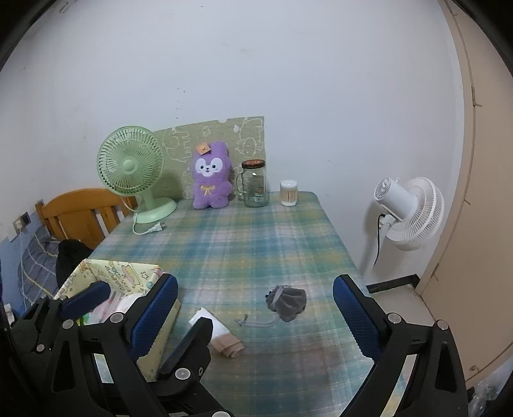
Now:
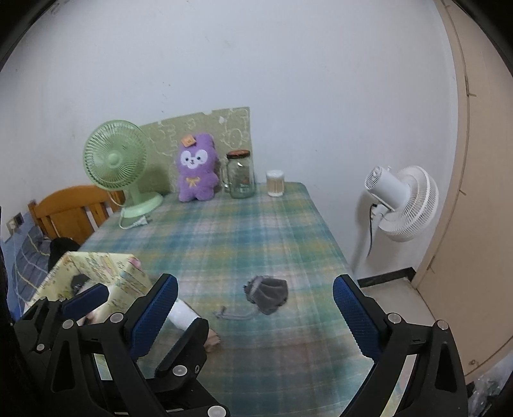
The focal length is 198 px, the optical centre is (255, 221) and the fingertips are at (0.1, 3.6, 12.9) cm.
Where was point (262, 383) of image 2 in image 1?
[284, 385]
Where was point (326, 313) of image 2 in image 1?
[341, 320]
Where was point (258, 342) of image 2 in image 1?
[280, 348]
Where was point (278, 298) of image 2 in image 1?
[298, 307]
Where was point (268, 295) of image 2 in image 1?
[289, 303]
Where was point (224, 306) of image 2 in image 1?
[246, 314]
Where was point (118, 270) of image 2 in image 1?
[140, 280]
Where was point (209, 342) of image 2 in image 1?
[234, 349]
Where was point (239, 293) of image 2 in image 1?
[260, 301]
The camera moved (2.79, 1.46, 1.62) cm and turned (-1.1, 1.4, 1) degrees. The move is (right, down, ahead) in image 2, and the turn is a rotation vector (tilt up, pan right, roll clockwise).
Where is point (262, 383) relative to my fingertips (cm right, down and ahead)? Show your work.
Match in image 1: (284, 385)
Lens distortion: too large to triangulate
Estimated depth ~ 17.3 cm
Right of the camera ~ 0.9 cm
Down from the camera ~ 19.0 cm
Offset = (right, down, depth) - fingertips = (0.9, 19.0, 17.3) - (0.1, 3.6, 12.9) = (0.8, 15.4, 4.4) cm
Would the fingertips close on that exact spot? no
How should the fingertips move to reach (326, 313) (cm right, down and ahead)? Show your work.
Match in image 1: (341, 320)
Lens distortion: too large to triangulate
Estimated depth ~ 25.1 cm
Right of the camera ~ 10.4 cm
Down from the camera ~ 13.4 cm
Offset = (right, down, depth) - fingertips = (10.4, 13.4, 25.1) - (0.1, 3.6, 12.9) = (10.3, 9.8, 12.2) cm
Would the fingertips close on that exact spot? no
